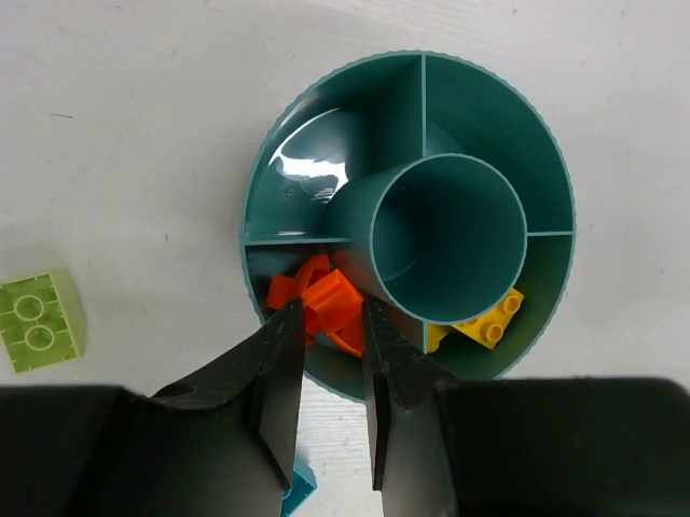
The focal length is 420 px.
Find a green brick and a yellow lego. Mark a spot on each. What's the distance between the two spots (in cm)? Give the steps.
Green brick: pixel (41, 317), depth ≈ 21.4 cm
Yellow lego: pixel (487, 329), depth ≈ 19.9 cm
Offset across the image ≈ 22.3 cm
Depth offset = 21.4 − 19.9 = 1.5 cm
Straight-line distance = √(offset across the image² + depth offset²) = √(22.3² + 1.5²) = 22.4 cm
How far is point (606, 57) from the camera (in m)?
0.293
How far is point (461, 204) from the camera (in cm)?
19.3
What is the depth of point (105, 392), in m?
0.036
